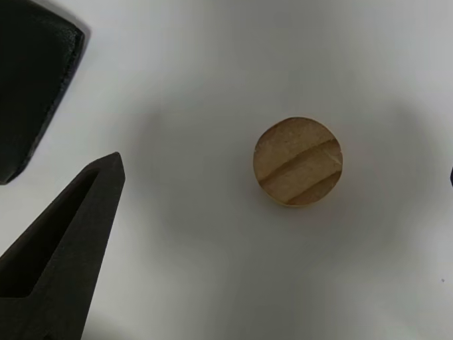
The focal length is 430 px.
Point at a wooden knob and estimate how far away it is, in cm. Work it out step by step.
Position in the image: (297, 161)
Edges: (266, 130), (328, 192)
Apparent span = √((328 - 266)² + (192 - 130)²) = 88 px
Physical span ≈ 3.3 cm
Distance = focal length × physical span / apparent span = 430 × 3.3 / 88 = 16.1 cm
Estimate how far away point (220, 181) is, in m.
0.183
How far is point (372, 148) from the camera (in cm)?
18.2
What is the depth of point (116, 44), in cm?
19.3
